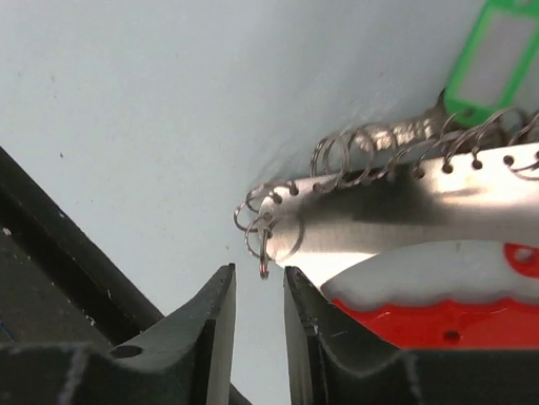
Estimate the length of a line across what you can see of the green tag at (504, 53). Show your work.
Actual size ≈ 2.3 cm
Opposite edges: (470, 36), (528, 65)
Size in pixels = √((528 - 470)² + (65 - 36)²) = 65 px
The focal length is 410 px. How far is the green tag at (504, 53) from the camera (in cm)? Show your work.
Distance = focal length · actual size / size in pixels = 410 · 2.3 / 65 = 14.5 cm
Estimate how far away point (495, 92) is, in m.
0.148
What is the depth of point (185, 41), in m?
0.184
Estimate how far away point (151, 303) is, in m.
0.243
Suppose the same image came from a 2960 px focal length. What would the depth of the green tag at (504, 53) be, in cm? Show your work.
Distance = focal length · actual size / size in pixels = 2960 · 2.3 / 65 = 104.7 cm
